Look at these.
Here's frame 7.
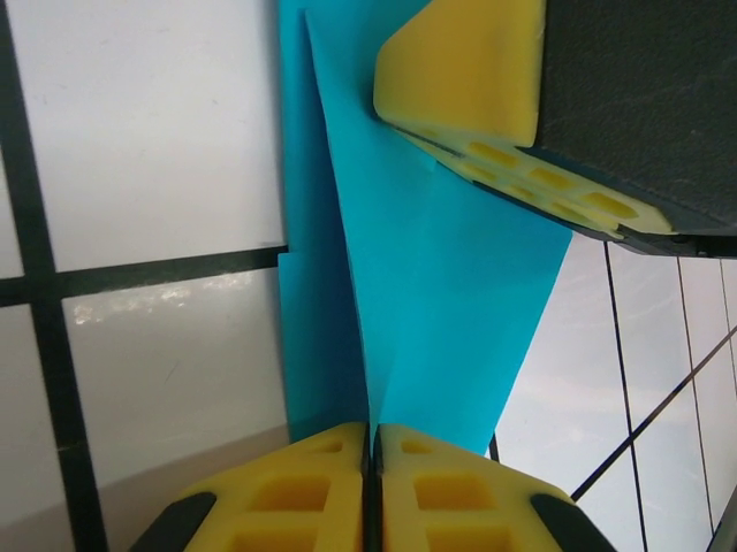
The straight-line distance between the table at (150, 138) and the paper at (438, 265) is 2.8 inches.
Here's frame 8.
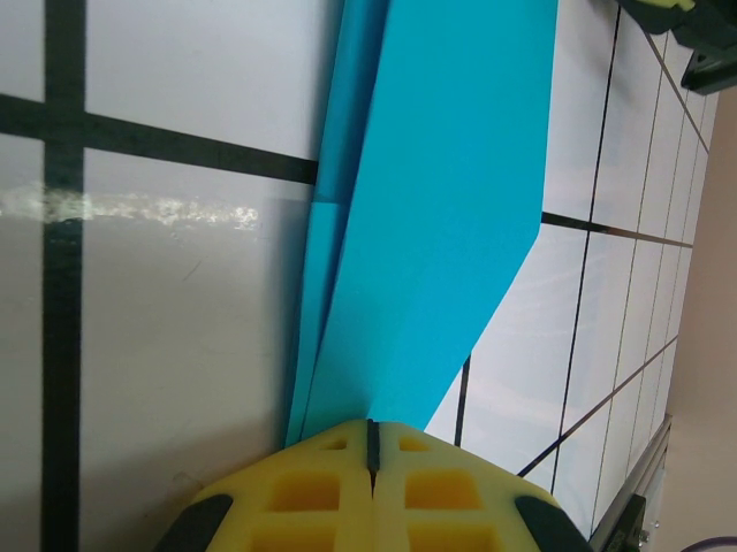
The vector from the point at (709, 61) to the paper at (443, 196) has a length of 5.2 inches.
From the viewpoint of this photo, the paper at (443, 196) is 4.0 inches away.
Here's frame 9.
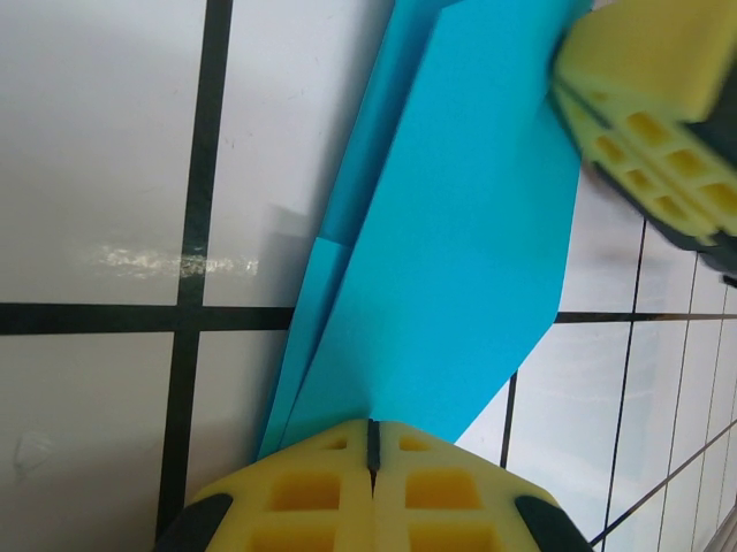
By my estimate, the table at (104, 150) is 2.3 inches from the camera.
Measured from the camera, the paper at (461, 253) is 4.3 inches away.
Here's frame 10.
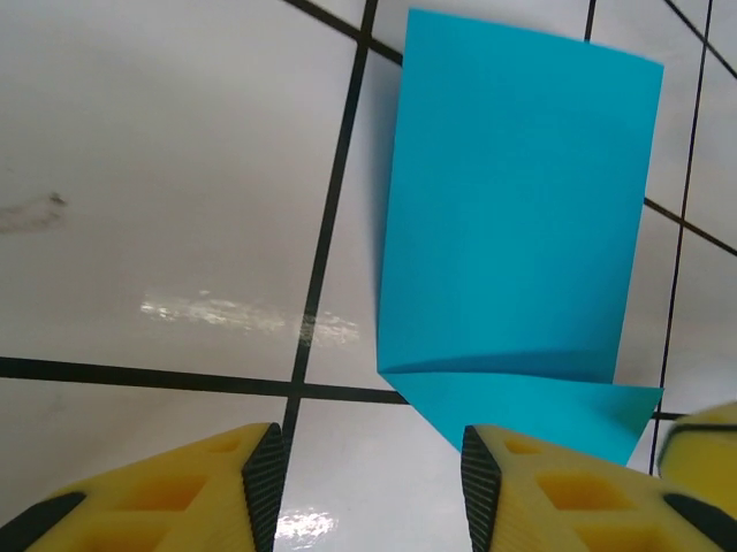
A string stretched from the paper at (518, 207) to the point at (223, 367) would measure 4.1 inches.
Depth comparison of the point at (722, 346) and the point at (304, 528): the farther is the point at (722, 346).
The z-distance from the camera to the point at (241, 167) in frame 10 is 4.4 inches.
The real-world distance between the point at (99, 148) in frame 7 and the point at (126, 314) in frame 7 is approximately 1.0 inches.
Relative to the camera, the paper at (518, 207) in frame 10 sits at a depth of 5.8 inches.
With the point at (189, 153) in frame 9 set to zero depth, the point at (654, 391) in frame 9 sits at 6.7 inches.
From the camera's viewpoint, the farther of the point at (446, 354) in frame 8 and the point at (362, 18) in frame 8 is the point at (446, 354) in frame 8.
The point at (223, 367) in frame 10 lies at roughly 4.4 inches from the camera.
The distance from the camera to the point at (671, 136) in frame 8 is 12.4 inches.
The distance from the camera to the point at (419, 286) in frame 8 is 3.9 inches.
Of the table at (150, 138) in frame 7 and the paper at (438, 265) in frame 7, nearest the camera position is the table.
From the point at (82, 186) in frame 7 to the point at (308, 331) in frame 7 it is 1.8 inches.
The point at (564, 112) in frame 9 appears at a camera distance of 5.0 inches.
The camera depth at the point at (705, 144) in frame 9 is 3.6 inches.
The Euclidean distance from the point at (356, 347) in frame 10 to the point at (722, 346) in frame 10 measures 9.9 inches.
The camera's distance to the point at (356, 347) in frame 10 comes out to 5.1 inches.
